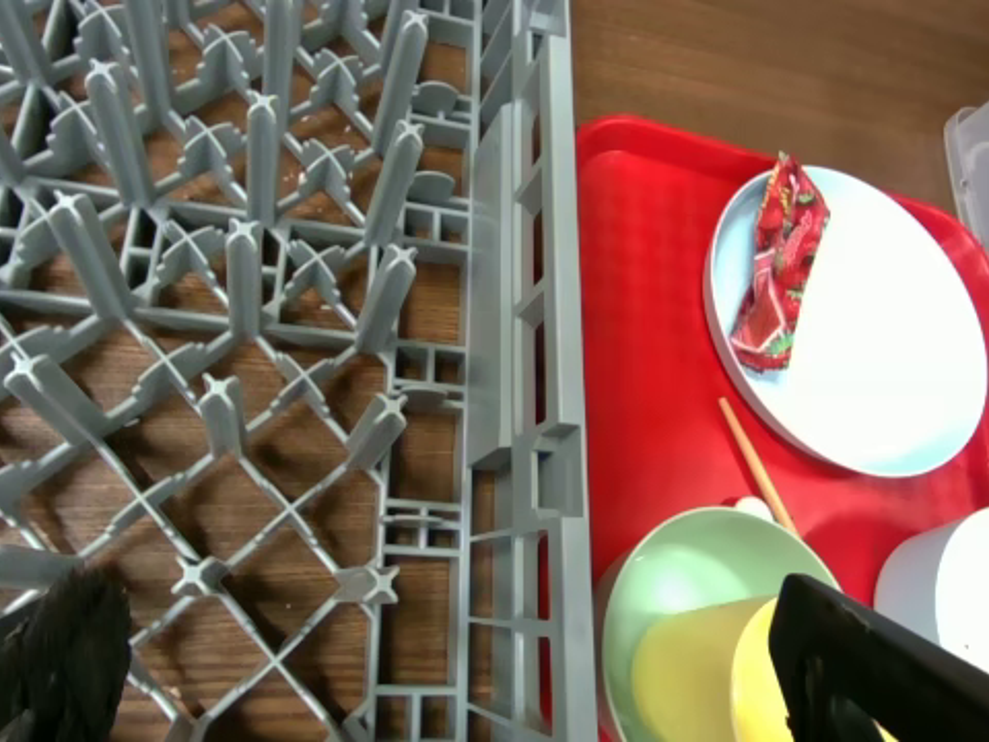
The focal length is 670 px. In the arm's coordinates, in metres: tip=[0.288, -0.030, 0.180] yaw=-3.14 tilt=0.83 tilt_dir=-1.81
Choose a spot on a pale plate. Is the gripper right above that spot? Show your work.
Pale plate: at (872, 400)
Where the gripper would land: (332, 608)
Error right in the image ~ 0.294 m
Error up in the image ~ 0.112 m
Image right, in the arm's axes = (cos(yaw), sin(yaw)) = (cos(-3.14), sin(-3.14)) = (-1.000, -0.002)
Image up, in the arm's axes = (-sin(yaw), cos(yaw)) = (0.002, -1.000)
Move = error right * image right + error up * image up = 0.294 * (-1.000, -0.002) + 0.112 * (0.002, -1.000) = (-0.294, -0.113) m
Target = tip + move = (0.288, -0.030) + (-0.294, -0.113) = (-0.006, -0.143) m
Length of the move = sqrt((-0.294)**2 + (-0.113)**2) = 0.315 m
Lined up (within 0.02 m)? 0.315 >= 0.02, so no
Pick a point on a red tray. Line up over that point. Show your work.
Red tray: at (662, 176)
Where the gripper would land: (332, 608)
Error right in the image ~ 0.174 m
Error up in the image ~ 0.238 m
Image right, in the arm's axes = (cos(yaw), sin(yaw)) = (cos(-3.14), sin(-3.14)) = (-1.000, -0.002)
Image up, in the arm's axes = (-sin(yaw), cos(yaw)) = (0.002, -1.000)
Move = error right * image right + error up * image up = 0.174 * (-1.000, -0.002) + 0.238 * (0.002, -1.000) = (-0.174, -0.238) m
Target = tip + move = (0.288, -0.030) + (-0.174, -0.238) = (0.114, -0.268) m
Length of the move = sqrt((-0.174)**2 + (-0.238)**2) = 0.295 m
Lined up before moving (within 0.02 m)? 0.295 >= 0.02, so no
